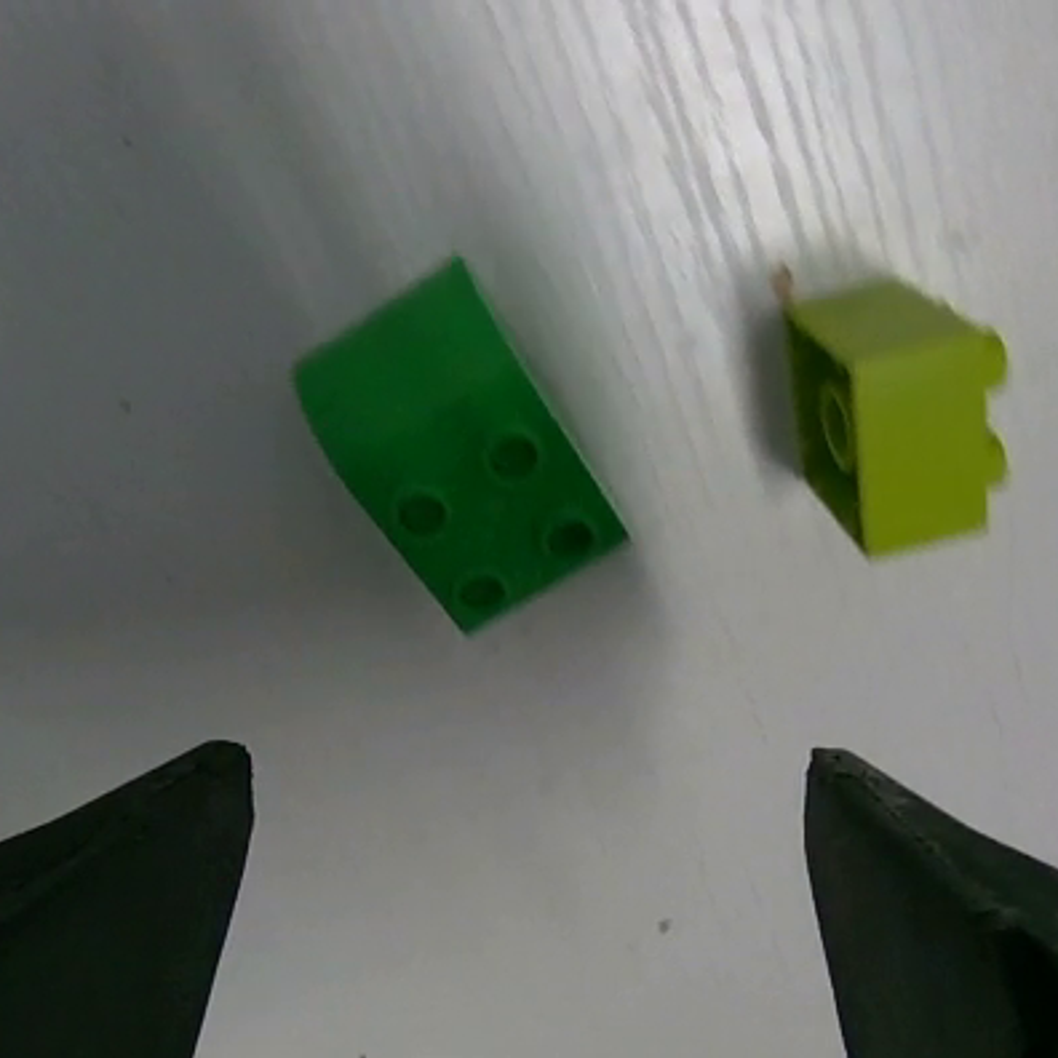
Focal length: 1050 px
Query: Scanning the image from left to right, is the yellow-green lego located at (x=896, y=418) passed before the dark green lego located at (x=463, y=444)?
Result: no
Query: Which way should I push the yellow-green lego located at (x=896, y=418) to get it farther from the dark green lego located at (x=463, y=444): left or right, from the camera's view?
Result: right
